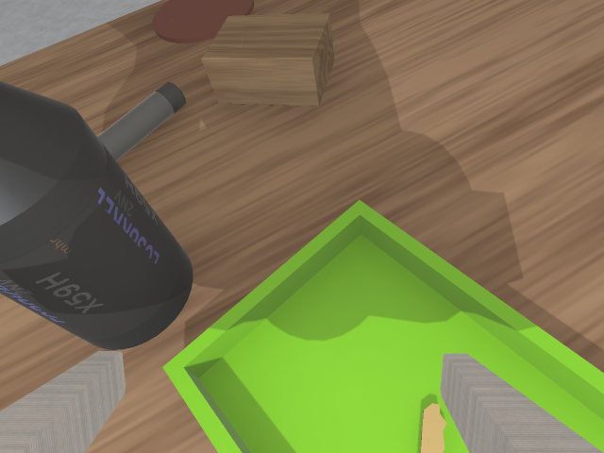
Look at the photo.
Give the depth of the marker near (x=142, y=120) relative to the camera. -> Around 0.256 metres.
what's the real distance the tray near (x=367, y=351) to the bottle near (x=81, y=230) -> Around 0.114 metres.
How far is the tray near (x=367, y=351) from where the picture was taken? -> Around 0.162 metres.
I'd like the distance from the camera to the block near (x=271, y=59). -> Around 0.237 metres.
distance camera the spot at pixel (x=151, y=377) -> Around 0.173 metres.
